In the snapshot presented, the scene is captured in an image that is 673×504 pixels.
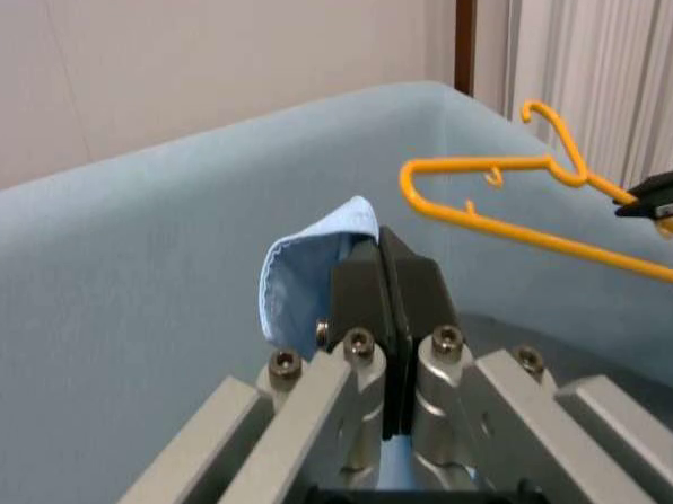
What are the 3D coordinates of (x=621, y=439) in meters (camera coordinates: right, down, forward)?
(0.051, 0.025, 0.065)

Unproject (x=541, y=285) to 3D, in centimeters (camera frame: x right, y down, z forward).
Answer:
(35.6, 4.4, 63.2)

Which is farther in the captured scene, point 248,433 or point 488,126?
point 488,126

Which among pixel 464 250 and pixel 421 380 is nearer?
pixel 421 380

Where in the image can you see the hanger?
(523, 231)

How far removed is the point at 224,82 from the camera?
24.56 inches

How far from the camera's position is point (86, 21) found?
0.501 m

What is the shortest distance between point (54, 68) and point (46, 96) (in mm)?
30

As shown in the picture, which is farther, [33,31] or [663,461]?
[33,31]

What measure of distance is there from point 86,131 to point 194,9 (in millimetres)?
212

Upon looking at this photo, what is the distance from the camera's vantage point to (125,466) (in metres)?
0.480

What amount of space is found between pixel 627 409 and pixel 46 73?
643 mm

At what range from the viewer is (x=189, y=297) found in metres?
0.489

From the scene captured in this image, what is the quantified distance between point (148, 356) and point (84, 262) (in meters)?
0.117

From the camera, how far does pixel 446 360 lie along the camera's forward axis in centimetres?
9.1

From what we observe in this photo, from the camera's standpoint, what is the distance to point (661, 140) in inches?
36.76

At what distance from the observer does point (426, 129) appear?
693 mm

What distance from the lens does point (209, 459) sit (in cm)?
6.5
